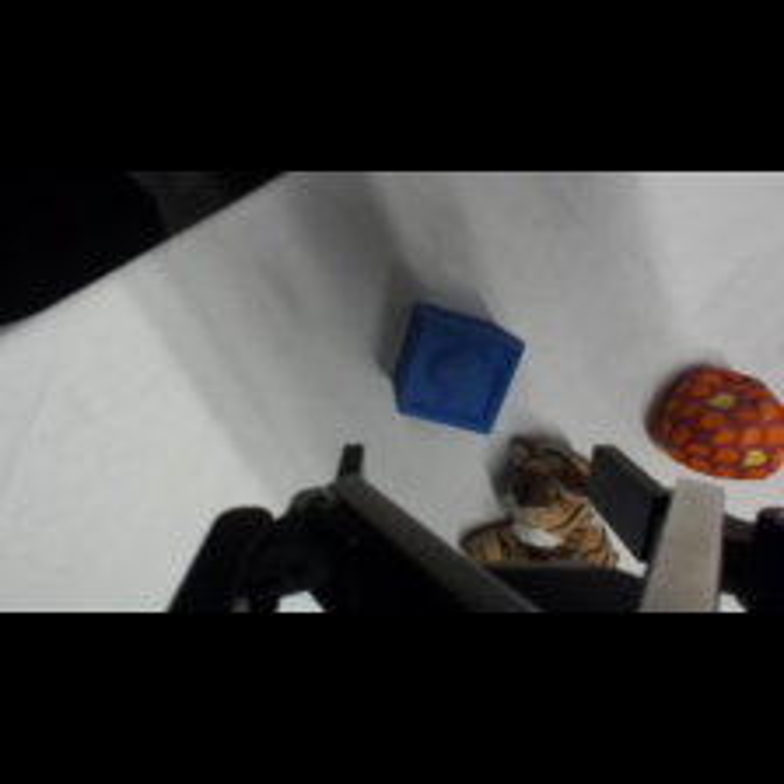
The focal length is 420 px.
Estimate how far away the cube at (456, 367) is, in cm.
23.1
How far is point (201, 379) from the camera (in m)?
0.276
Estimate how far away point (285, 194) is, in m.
0.244
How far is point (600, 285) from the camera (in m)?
0.269
